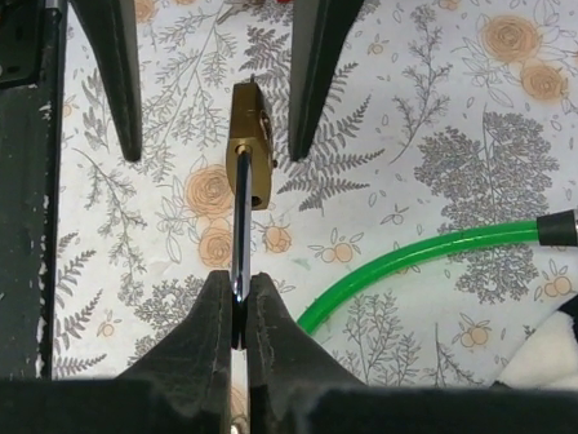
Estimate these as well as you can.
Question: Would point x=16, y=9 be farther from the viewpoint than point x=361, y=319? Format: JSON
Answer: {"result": true}

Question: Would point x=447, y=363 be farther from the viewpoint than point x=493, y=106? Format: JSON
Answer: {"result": false}

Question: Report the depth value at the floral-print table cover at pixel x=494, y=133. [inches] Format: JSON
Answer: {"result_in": 15.2}

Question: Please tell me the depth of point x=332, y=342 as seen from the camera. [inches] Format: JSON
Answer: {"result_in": 13.7}

